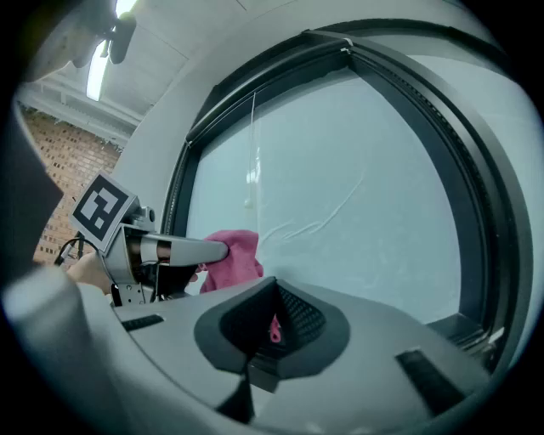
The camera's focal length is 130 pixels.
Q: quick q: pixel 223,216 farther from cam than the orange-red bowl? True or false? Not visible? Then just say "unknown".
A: unknown
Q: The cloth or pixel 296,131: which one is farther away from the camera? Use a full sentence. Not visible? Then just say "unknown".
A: For the cloth versus pixel 296,131, the deeper object is pixel 296,131.
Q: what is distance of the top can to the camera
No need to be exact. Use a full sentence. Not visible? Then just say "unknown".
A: unknown
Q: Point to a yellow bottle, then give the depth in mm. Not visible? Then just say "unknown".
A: unknown
